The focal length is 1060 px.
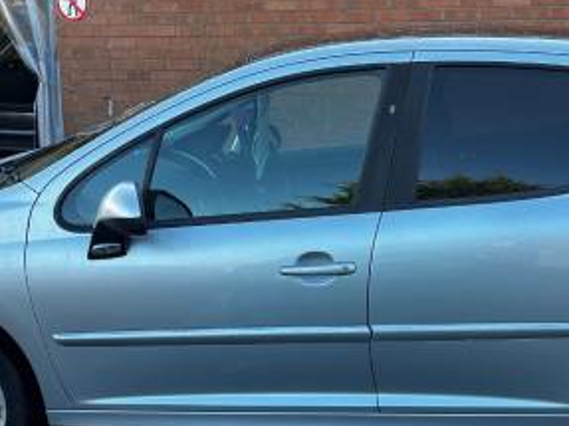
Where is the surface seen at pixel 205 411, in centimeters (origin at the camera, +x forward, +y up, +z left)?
(398, -75, 30)

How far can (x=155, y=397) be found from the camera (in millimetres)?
4022

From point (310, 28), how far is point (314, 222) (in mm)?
4373

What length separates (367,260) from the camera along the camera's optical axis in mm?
3718

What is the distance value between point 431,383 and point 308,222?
73 centimetres

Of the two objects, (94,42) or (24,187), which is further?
(94,42)

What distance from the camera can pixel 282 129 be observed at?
4.02m

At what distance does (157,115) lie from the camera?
403 centimetres

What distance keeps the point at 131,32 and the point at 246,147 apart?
15.4 ft

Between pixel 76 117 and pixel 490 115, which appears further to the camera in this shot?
pixel 76 117

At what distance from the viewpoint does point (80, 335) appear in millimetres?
3994

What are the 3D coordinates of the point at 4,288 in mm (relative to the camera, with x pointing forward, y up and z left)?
(4006, -283, 1037)

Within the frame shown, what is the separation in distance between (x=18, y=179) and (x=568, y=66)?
7.12 ft

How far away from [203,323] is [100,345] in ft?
1.37

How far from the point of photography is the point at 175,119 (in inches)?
157

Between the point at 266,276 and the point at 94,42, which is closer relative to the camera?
the point at 266,276

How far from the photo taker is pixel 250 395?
393cm

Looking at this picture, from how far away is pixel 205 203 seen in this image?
396 cm

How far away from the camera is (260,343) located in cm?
385

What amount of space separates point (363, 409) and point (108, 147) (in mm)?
1368

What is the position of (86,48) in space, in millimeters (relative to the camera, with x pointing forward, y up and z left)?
(8633, 1301, 1568)
